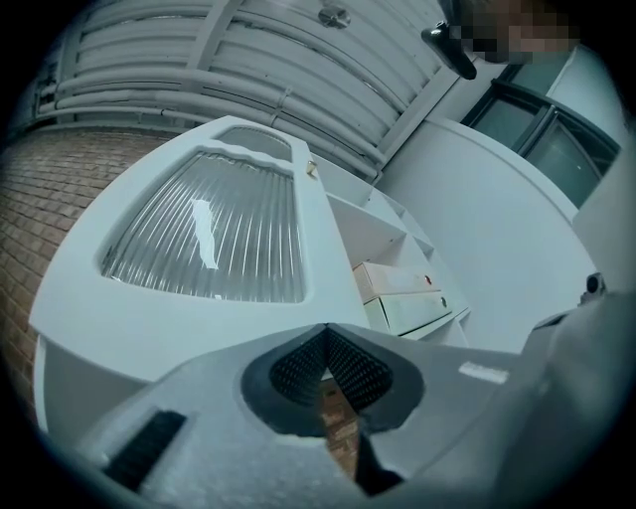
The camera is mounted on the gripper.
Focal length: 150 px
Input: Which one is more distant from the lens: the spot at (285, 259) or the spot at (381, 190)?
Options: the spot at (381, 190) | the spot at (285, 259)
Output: the spot at (381, 190)
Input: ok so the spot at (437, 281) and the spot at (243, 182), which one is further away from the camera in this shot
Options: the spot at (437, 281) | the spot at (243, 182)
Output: the spot at (437, 281)
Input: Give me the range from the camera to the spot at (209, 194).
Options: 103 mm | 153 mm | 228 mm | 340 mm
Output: 153 mm
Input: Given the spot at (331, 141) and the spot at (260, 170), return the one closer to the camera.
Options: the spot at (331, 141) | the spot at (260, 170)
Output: the spot at (260, 170)
